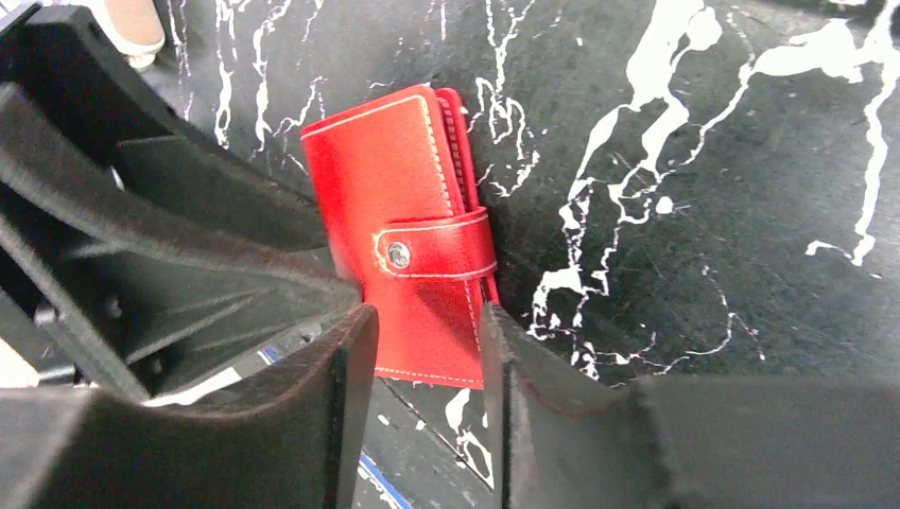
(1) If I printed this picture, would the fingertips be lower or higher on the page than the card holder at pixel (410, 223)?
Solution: lower
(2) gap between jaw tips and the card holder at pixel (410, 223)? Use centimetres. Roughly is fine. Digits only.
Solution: 3
